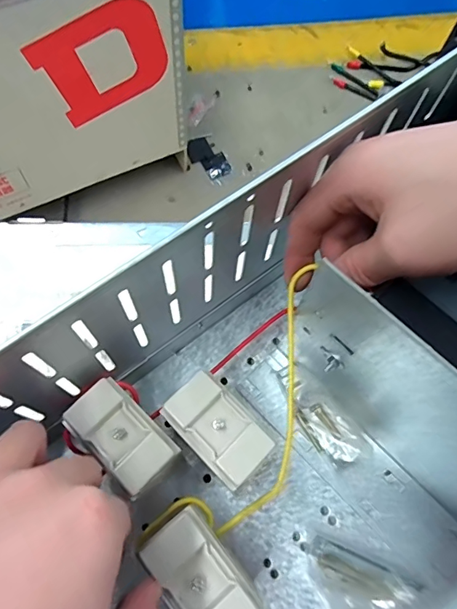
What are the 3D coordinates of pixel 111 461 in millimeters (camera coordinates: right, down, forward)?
(-63, 84, 253)

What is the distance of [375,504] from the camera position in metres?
0.32

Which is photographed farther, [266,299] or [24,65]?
[24,65]

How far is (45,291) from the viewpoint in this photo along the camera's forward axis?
38.1cm

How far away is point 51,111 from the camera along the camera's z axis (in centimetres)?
70.3

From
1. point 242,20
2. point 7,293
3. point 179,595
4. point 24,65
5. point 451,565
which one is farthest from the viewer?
point 242,20

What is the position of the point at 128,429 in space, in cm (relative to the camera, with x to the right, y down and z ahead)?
(-5.5, 6.9, 26.1)

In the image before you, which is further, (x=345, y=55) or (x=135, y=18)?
(x=345, y=55)

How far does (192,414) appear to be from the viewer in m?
0.26

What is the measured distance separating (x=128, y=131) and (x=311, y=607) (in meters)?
0.75

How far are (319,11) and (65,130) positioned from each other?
3.925 ft

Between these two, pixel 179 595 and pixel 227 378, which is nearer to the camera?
pixel 179 595

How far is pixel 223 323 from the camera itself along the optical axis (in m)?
0.36

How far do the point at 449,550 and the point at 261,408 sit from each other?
146mm

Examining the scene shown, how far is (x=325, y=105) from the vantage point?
1.06 m

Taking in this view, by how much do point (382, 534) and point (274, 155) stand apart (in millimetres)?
826

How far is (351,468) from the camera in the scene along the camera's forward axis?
1.085ft

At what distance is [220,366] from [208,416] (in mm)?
88

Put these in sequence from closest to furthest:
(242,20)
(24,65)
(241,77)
(24,65)
(241,77)
(242,20)

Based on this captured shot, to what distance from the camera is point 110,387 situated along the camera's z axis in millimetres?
267

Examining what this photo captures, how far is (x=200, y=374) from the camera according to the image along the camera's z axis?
0.27m

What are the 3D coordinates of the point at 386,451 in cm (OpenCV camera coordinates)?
(10.7, 10.0, 33.3)

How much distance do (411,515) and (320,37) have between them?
1.15 m
